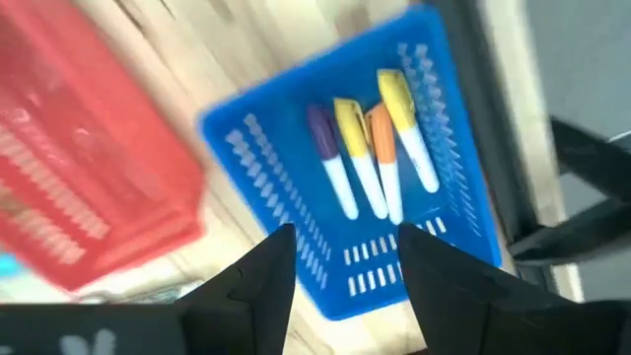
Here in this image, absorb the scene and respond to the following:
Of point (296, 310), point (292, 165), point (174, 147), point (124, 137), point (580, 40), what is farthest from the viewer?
point (580, 40)

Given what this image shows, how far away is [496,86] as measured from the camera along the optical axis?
17.1 cm

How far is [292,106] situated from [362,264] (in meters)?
0.122

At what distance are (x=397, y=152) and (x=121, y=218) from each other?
0.665ft

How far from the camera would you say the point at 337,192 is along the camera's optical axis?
217 millimetres

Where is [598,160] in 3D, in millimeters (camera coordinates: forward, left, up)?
(229, -205, 14)

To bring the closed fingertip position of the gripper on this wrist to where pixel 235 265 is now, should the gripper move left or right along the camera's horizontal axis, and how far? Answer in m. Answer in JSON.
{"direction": "left", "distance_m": 0.030}

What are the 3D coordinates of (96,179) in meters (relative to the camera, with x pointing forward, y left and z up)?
(0.220, 0.153, 0.000)

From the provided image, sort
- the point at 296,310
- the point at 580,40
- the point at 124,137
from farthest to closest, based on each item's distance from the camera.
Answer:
the point at 580,40 → the point at 296,310 → the point at 124,137

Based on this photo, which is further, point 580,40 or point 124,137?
point 580,40

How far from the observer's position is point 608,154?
22.9cm

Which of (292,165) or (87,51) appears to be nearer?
(87,51)

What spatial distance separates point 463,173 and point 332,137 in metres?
0.077

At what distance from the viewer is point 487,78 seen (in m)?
0.169

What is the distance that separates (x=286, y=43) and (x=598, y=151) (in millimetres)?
240

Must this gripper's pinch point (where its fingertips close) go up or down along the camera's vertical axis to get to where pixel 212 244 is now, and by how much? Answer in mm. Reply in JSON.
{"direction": "down", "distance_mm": 32}

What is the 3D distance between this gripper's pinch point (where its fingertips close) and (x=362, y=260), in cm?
13.3

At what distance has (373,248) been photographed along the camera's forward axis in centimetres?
23.9

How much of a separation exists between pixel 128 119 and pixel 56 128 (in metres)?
0.086

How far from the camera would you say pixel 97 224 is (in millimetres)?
230

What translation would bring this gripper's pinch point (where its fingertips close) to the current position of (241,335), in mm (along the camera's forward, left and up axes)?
(-56, 23, -8)

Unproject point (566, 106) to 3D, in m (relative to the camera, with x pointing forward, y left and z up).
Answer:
(0.999, -0.789, 0.229)

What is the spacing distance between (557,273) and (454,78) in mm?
194

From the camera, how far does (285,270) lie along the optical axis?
0.084 m

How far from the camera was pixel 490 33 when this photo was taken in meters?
0.163

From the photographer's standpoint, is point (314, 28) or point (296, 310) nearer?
point (314, 28)

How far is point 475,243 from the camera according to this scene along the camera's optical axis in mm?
187
